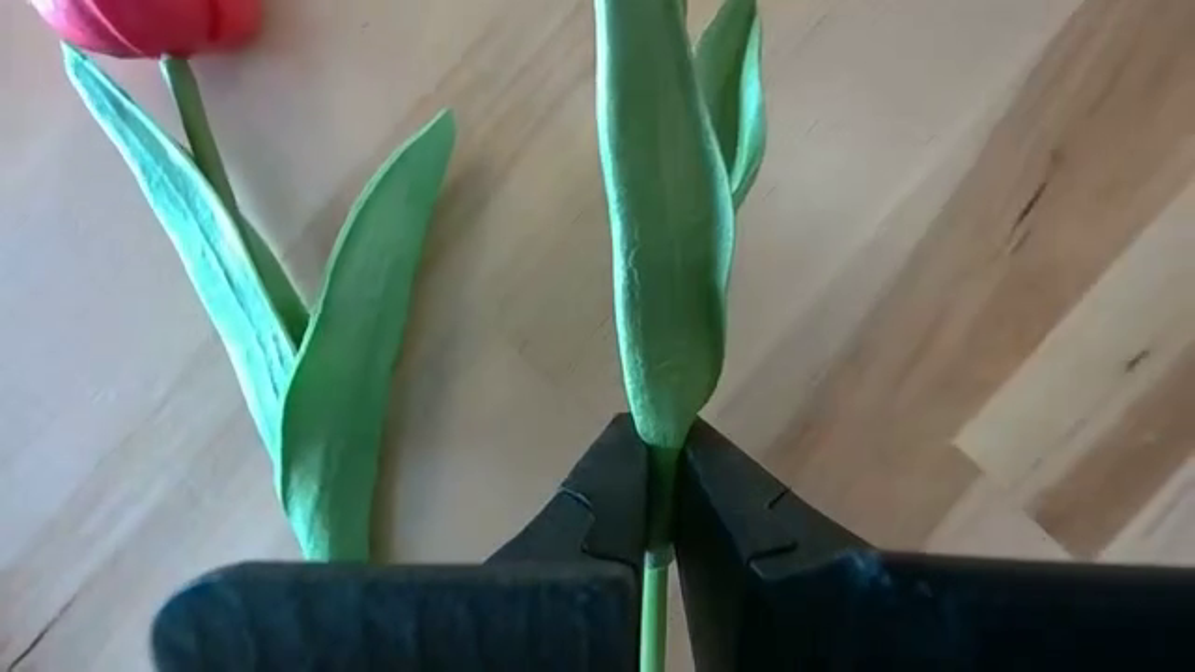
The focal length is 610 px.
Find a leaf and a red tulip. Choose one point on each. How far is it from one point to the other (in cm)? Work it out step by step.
Leaf: pixel (338, 394), depth ~ 10.2 cm
Red tulip: pixel (159, 38), depth ~ 9.8 cm
Difference in the image plane ~ 6.5 cm
Depth difference = 10.2 - 9.8 = 0.4 cm
Straight-line distance = sqrt(difference in the image plane**2 + depth difference**2) = sqrt(6.5**2 + 0.4**2) = 6.5 cm
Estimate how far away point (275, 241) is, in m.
0.117
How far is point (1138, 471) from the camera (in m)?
0.131
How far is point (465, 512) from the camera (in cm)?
12.2
